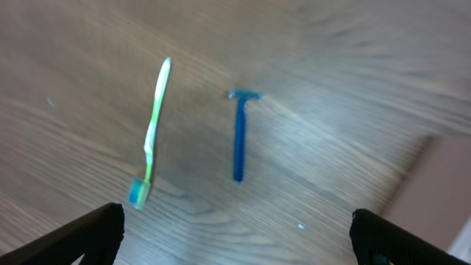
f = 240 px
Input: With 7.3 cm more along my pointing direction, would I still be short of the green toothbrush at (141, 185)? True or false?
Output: True.
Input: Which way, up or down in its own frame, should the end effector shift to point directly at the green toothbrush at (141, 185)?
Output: Down.
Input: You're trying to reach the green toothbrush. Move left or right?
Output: Left.
